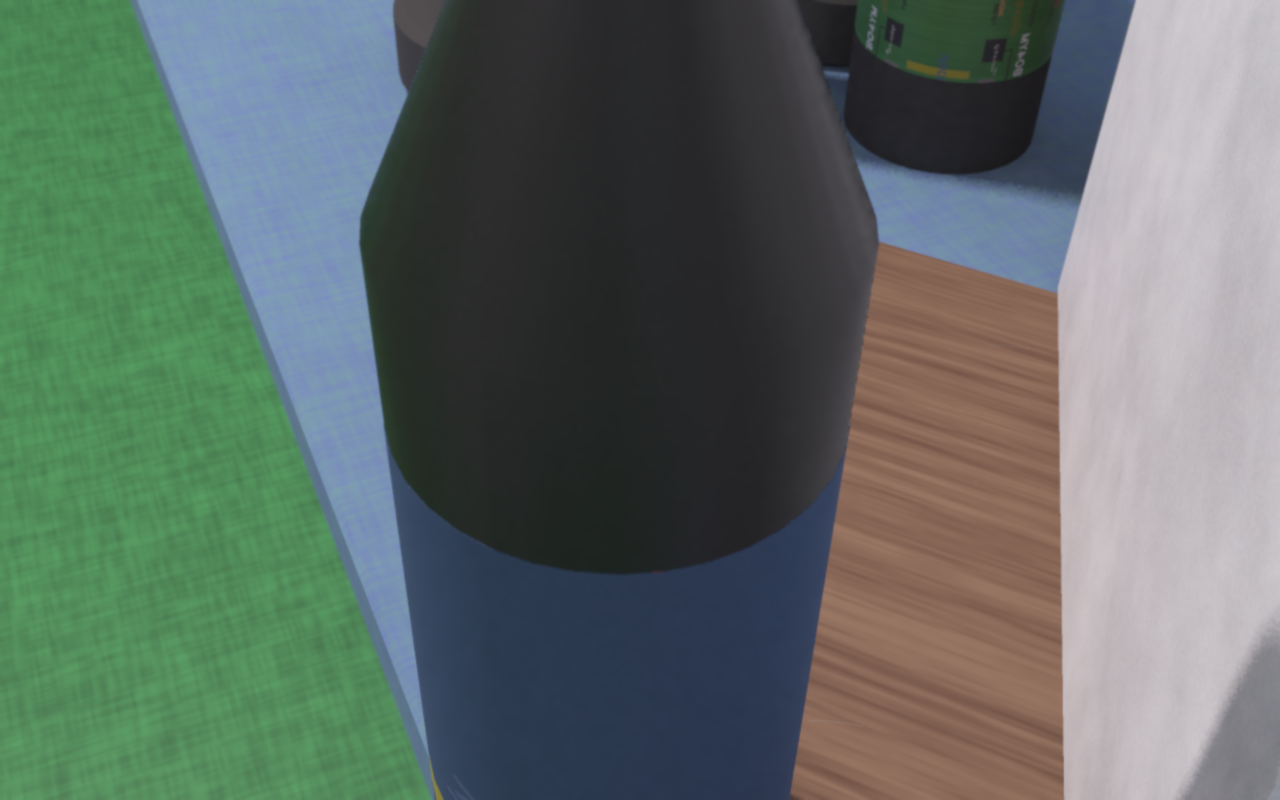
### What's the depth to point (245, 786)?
Its depth is about 116.9 centimeters.

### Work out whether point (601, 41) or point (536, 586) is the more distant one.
I'd go with point (536, 586).

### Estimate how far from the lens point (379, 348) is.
Around 21.1 centimeters.

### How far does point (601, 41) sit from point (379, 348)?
It's about 6.2 centimeters.

